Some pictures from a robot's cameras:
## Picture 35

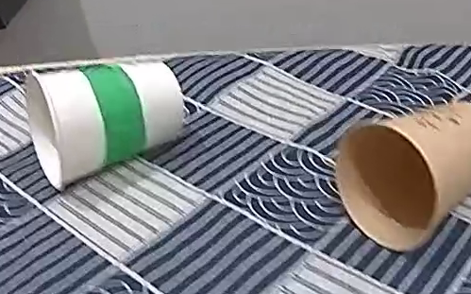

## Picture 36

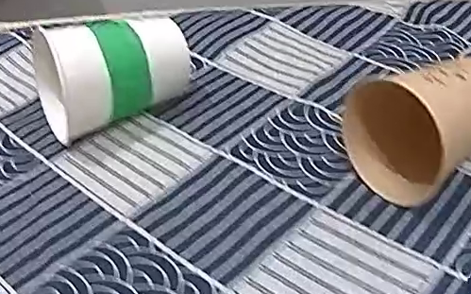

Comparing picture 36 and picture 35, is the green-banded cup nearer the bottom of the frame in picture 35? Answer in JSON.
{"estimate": "yes"}
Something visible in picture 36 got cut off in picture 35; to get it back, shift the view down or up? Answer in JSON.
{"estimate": "down"}
